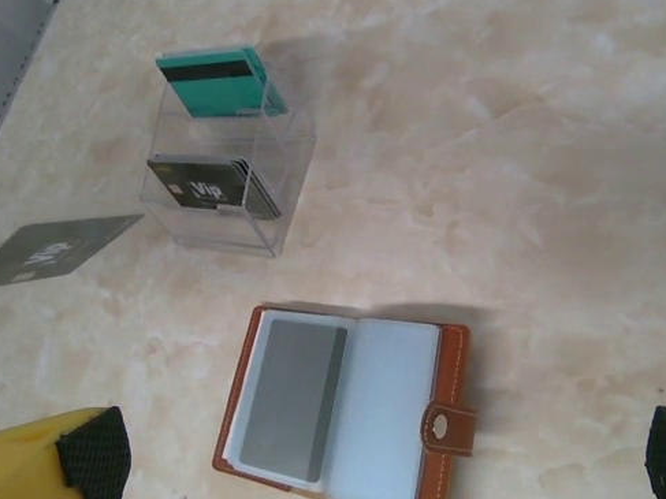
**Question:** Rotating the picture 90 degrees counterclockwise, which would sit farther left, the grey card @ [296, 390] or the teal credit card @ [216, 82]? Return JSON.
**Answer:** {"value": "the teal credit card"}

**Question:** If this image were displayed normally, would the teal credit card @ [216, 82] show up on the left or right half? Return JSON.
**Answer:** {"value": "left"}

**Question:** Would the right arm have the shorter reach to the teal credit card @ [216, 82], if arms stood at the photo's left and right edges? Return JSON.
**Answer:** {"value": "no"}

